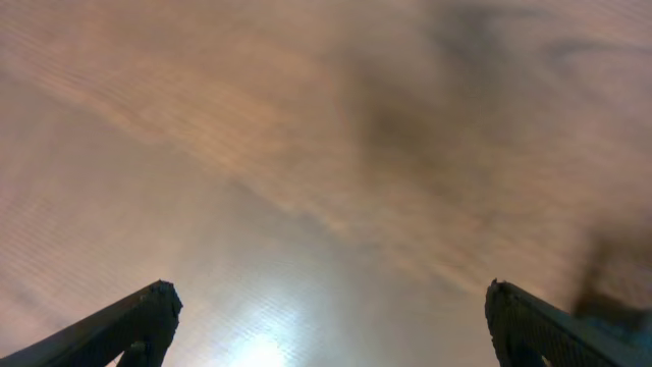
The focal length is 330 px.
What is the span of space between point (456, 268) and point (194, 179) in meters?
0.26

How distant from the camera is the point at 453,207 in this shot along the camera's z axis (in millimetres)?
303

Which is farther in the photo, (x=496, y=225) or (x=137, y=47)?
(x=137, y=47)

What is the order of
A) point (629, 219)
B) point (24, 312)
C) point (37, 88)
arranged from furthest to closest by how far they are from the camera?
point (37, 88), point (24, 312), point (629, 219)

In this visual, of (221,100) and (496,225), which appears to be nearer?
(496,225)

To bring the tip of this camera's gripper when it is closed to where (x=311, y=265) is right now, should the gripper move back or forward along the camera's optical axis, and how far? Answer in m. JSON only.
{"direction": "forward", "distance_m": 0.209}

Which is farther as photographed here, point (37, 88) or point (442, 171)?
point (37, 88)

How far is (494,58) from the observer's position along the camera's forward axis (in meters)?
0.32

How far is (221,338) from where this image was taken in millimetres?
300

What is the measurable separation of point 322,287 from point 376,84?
200 millimetres

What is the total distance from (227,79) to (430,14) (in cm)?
21.3

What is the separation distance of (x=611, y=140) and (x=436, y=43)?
0.18 meters

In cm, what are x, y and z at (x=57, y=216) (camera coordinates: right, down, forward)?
(-27.0, 3.2, 32.6)

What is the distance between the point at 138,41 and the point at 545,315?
41.1cm

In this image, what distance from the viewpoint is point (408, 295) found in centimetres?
29.5

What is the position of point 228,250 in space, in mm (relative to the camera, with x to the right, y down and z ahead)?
(-94, 61, 310)

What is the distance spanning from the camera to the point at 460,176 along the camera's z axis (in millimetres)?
306

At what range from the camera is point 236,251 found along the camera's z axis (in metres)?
0.31

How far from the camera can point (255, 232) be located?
0.31 m

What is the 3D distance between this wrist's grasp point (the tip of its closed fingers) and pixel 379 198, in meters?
0.22

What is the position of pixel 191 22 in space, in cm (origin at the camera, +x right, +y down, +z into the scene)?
(-14.4, -16.9, 34.4)

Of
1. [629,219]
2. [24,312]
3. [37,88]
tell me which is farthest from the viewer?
[37,88]

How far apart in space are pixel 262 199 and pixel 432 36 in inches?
9.07

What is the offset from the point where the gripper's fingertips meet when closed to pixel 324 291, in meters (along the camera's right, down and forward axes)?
(-0.003, 0.063, 0.205)

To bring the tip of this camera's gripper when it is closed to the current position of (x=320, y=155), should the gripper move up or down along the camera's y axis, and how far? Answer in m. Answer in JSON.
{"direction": "up", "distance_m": 0.062}

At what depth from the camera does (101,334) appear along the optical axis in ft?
0.22

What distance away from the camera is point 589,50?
0.31 m
